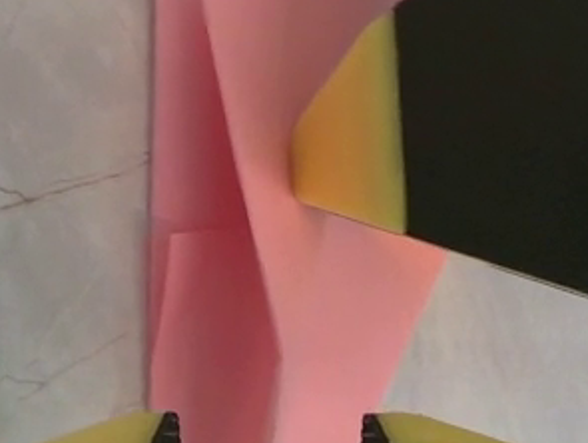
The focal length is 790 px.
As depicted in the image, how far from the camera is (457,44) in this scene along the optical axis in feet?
0.390

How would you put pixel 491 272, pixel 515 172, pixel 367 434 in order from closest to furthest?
pixel 367 434 < pixel 515 172 < pixel 491 272

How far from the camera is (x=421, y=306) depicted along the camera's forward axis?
0.629ft

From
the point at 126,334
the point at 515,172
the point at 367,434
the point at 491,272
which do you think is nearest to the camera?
the point at 367,434

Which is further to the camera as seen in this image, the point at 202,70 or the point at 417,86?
the point at 202,70

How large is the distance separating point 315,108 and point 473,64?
1.42 inches

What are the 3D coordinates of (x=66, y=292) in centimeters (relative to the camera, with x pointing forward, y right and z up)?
(12.8, -3.7, -1.1)

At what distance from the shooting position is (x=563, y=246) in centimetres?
11.0

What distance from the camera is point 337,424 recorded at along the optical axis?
170mm

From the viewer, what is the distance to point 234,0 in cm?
15.6

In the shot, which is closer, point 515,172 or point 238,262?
point 515,172

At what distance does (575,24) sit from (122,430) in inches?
3.16

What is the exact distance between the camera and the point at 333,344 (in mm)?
170

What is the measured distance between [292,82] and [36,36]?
57 millimetres

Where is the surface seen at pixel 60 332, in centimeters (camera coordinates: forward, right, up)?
(12.7, -3.8, -1.8)

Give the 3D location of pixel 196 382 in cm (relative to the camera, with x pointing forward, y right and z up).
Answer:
(14.5, -1.8, -2.9)

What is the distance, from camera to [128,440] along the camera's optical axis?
82 mm

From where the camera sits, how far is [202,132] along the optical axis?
15.0cm

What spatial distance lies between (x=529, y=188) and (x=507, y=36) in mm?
23

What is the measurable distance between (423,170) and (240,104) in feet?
0.156

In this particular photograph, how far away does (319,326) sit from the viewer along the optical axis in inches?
6.60

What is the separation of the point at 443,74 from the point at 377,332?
0.253ft
